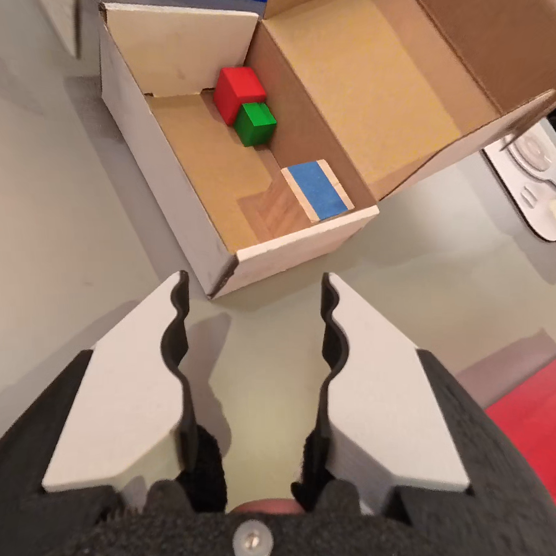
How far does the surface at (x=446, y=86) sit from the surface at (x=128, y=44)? I'd say 19.6 centimetres.
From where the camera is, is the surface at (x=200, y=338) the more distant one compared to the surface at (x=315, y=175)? no
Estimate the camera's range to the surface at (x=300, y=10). It's roughly 24.2 centimetres from the lens.
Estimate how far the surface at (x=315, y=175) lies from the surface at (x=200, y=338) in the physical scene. roughly 12.2 centimetres
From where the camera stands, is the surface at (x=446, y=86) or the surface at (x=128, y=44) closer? Closer: the surface at (x=128, y=44)
